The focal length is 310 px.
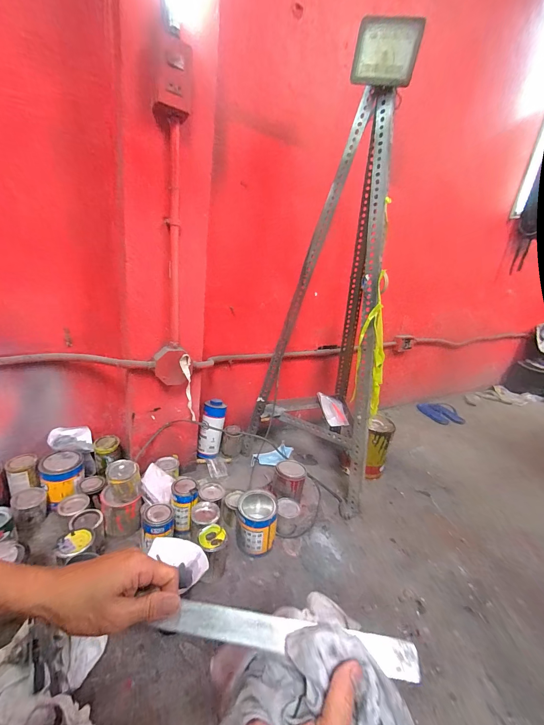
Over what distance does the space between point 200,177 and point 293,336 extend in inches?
25.58

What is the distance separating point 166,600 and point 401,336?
1509mm

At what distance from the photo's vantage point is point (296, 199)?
1040mm

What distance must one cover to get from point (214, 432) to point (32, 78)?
987 millimetres

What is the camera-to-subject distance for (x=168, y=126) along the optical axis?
0.680 metres

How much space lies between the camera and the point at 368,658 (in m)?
0.256

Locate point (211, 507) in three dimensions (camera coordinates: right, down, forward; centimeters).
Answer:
(-15.6, 37.5, 77.4)

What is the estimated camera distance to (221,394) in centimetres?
116.9

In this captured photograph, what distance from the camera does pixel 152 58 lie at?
0.623 m

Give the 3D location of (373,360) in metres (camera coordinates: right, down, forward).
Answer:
(0.294, -0.005, 0.897)

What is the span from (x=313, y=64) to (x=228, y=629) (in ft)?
4.353

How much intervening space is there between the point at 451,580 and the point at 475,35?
6.155 ft

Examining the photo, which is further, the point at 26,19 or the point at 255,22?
the point at 255,22

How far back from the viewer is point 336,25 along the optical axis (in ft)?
2.980

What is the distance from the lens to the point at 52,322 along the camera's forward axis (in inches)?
31.53

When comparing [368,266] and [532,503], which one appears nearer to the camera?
[368,266]

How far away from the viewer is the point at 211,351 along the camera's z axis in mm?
1048

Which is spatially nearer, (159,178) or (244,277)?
(159,178)

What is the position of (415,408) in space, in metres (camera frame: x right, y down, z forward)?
(0.838, 0.269, 1.796)

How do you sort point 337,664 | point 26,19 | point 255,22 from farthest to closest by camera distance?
point 255,22 → point 26,19 → point 337,664

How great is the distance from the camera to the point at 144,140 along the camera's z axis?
0.693 m

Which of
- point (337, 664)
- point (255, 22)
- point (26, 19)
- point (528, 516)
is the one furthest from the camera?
point (528, 516)

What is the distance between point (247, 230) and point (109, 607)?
985 mm
